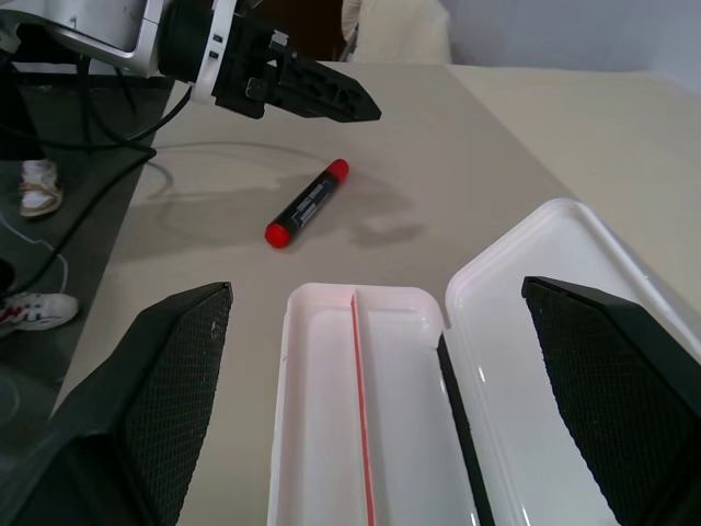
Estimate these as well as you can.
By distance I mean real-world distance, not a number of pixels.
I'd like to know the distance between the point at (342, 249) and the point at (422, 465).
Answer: Roughly 0.161 metres.
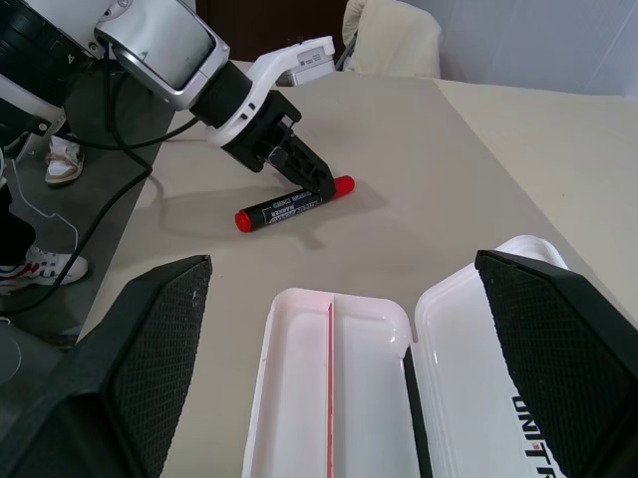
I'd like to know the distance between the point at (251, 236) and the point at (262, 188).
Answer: Roughly 0.068 metres.
